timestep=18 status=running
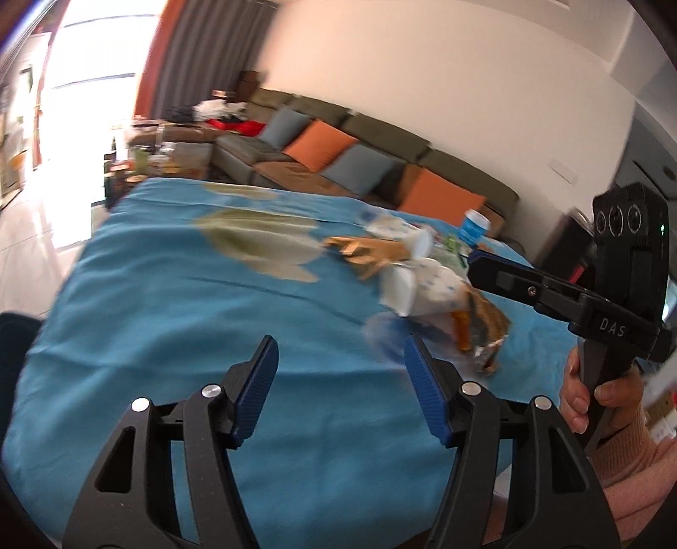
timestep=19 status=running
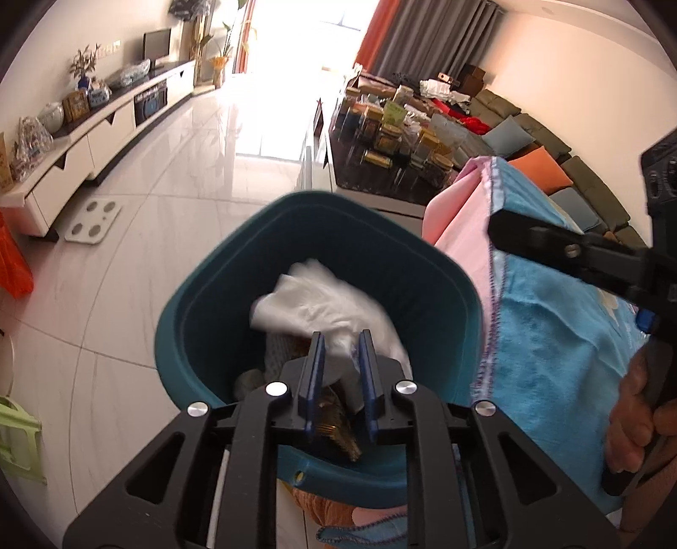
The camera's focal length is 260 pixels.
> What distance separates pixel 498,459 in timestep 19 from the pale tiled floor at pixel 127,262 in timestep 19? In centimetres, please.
108.0 cm
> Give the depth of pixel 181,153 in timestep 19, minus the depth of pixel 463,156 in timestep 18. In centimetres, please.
-30.9 cm
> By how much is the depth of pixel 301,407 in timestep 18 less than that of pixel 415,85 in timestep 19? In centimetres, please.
195.4 cm
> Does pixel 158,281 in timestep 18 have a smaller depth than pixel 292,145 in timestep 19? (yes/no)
Yes
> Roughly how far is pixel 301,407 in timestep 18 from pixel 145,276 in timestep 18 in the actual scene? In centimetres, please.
16.8 cm
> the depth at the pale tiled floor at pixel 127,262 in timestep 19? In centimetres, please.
72.9 cm
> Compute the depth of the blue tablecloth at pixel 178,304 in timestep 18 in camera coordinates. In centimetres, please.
17.2 cm
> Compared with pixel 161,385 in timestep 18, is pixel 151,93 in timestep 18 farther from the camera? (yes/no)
Yes
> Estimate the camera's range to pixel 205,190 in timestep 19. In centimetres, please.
106.7 cm
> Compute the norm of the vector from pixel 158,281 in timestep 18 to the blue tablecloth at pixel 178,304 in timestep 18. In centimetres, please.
3.3 cm
